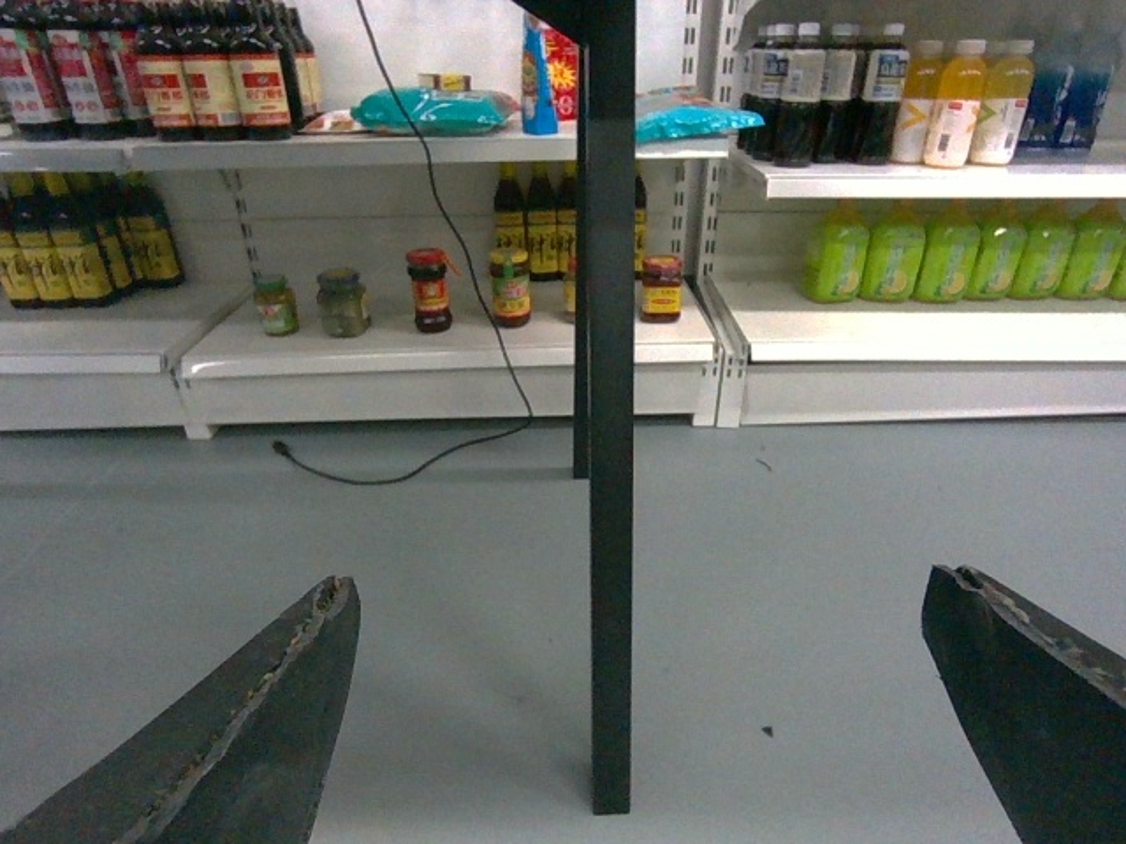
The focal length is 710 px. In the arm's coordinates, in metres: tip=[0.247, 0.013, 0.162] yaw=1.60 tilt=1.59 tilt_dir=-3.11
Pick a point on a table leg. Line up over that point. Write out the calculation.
Table leg: at (609, 405)
Going straight down, the gripper lands: below the picture
Gap right in the picture ~ 0.012 m
Gap up in the picture ~ 0.411 m
Picture right, in the arm's axes = (cos(yaw), sin(yaw)) = (cos(1.60), sin(1.60)) = (-0.029, 1.000)
Picture up, in the arm's axes = (-sin(yaw), cos(yaw)) = (-1.000, -0.029)
Move = gap right * picture right + gap up * picture up = 0.012 * (-0.029, 1.000) + 0.411 * (-1.000, -0.029) = (-0.411, 0.000) m
Target = tip + move = (0.247, 0.013) + (-0.411, 0.000) = (-0.164, 0.013) m
Distance to move = sqrt((-0.411)**2 + 0.000**2) = 0.411 m
Lined up before moving (within 0.02 m)? 0.411 >= 0.02, so no
